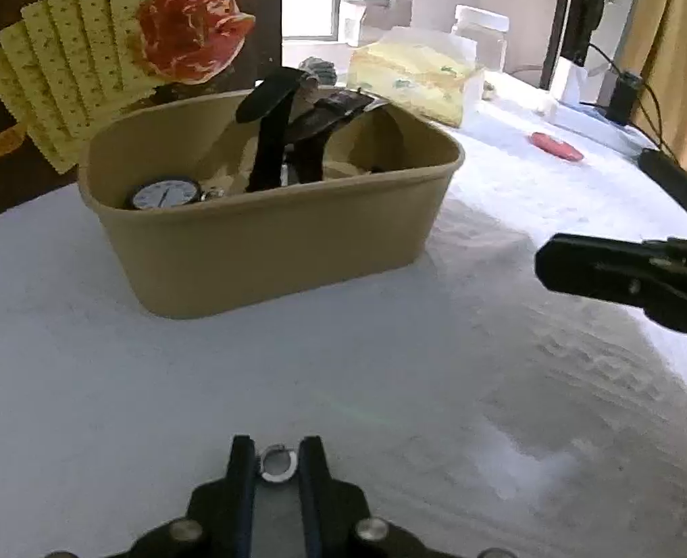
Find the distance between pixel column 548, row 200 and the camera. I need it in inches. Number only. 11.1
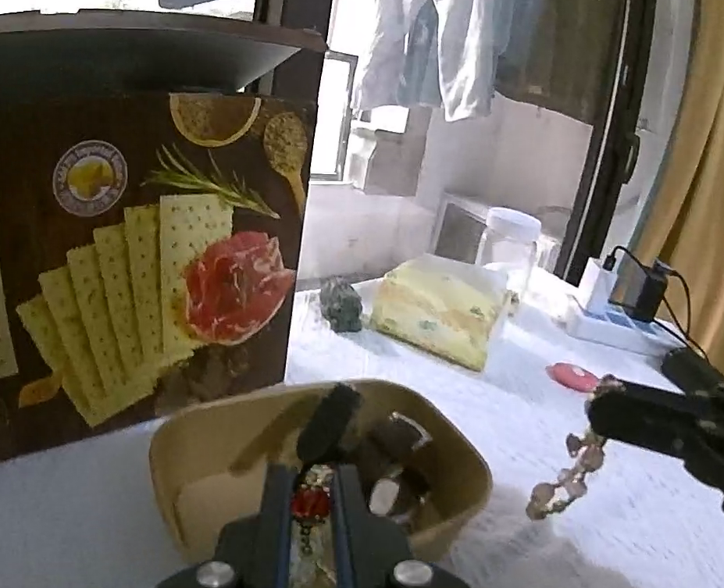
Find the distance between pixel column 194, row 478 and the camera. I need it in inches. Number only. 9.8
